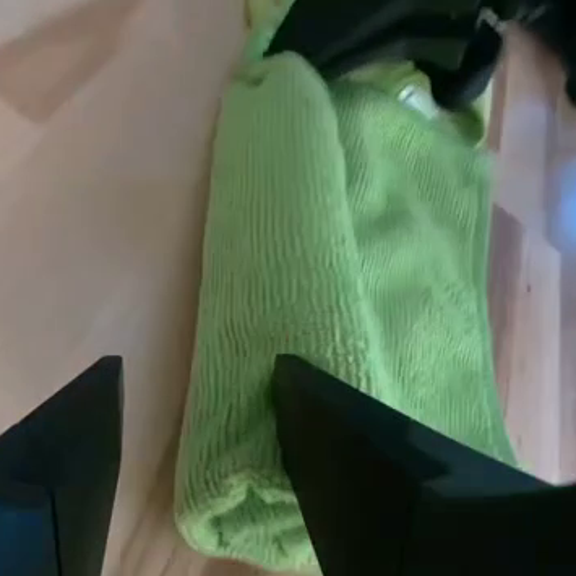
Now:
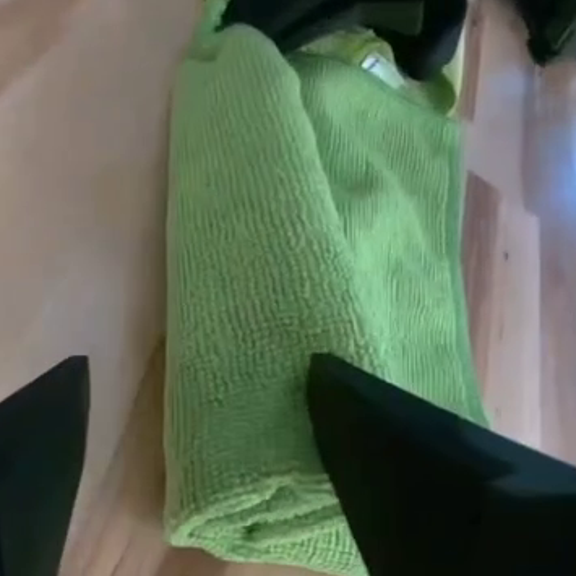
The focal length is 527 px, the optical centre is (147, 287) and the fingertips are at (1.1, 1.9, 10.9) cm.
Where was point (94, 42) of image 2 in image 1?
[147, 61]
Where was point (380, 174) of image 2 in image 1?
[410, 202]
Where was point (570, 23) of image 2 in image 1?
out of view
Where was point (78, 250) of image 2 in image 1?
[122, 267]
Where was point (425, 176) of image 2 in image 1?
[455, 206]
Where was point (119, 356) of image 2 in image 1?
[154, 369]
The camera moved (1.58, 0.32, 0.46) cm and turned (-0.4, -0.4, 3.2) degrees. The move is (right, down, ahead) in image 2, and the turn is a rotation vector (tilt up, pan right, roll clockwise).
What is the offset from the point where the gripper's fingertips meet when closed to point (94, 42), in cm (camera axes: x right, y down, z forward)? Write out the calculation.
In image 1: (147, 61)
Lens distortion: small
With the camera's turn undone = (147, 61) rotated by (0.4, 0.4, -3.2) degrees = (138, 57)
Disparity in x = 138 - 94 = 44 px
Pixels from centre = 138 - 147 = -9 px
Depth = (focal length · move right - pixels from centre · move ahead) / disparity = (527 · 1.58 - (-9) · 0.46) / 44 = (832.66 - (-4.14)) / 44 = 836.8 / 44 = 19.0 cm
Right of the camera = (x - centre x) · depth / focal length = (94 - 147) · 19.0 / 527 = -1.9 cm
Down from the camera = (y - centre y) · depth / focal length = (42 - 287) · 19.0 / 527 = -8.8 cm
From the fingertips = (right, down, depth) - fingertips = (-1.9, -8.8, 19.0) - (1.1, 1.9, 10.9) = (-3.0, -10.7, 8.1) cm
Is that point where the fingertips would close? no
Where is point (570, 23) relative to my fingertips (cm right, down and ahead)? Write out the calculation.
In image 1: out of view, so can't triangulate
Depth by eye ≈ 19.5 cm
Right of the camera ≈ 15.8 cm
Down from the camera ≈ -9.9 cm
From the fingertips = (right, down, depth) - fingertips = (15.8, -9.9, 19.5) - (1.1, 1.9, 10.9) = (14.7, -11.8, 8.6) cm
Is that point where the fingertips would close? no
